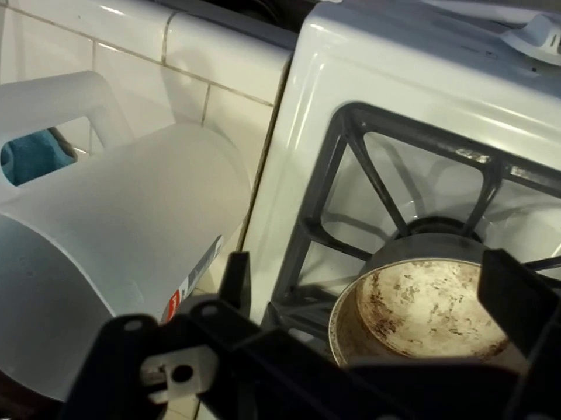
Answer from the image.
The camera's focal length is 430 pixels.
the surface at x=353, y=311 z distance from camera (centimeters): 38
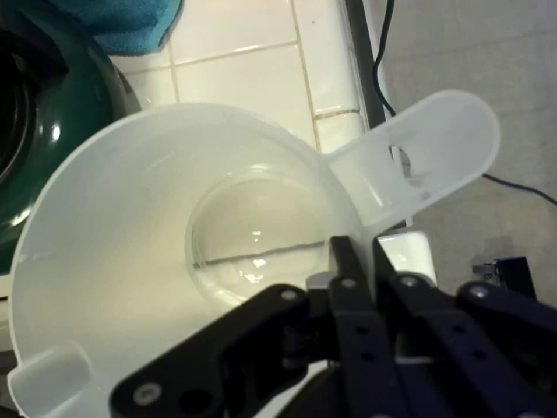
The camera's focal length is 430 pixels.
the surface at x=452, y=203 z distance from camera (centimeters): 126
